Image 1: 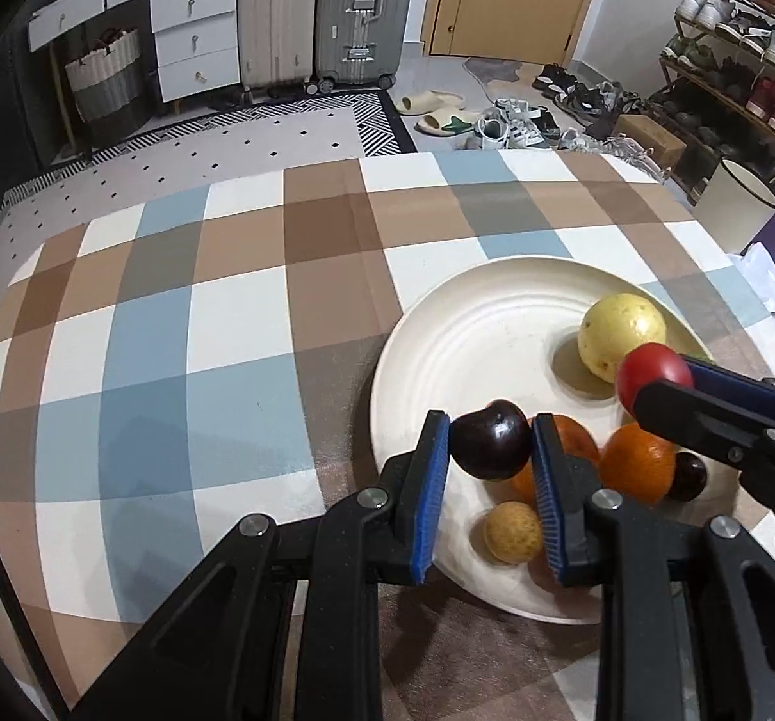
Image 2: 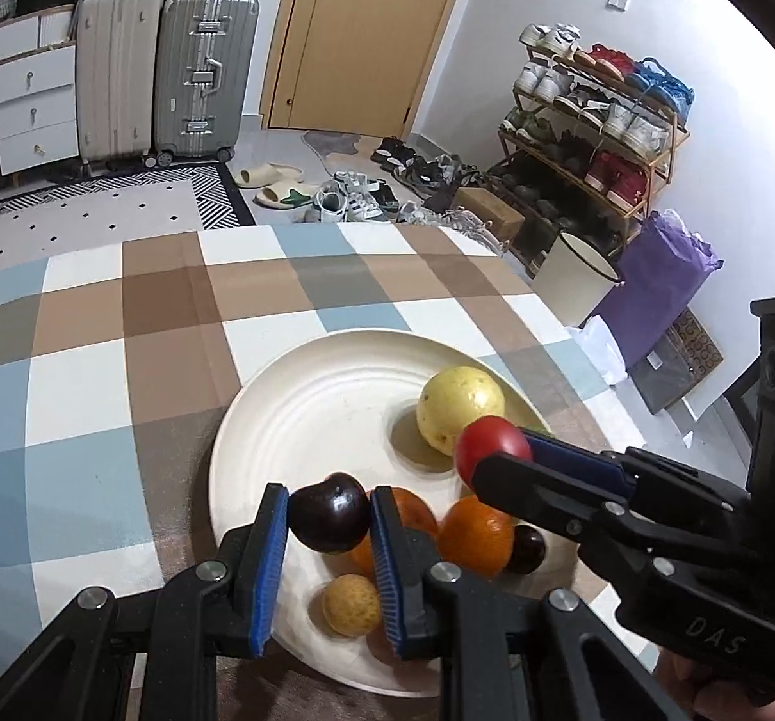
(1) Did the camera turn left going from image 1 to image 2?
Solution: no
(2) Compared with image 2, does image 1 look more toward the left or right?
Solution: left
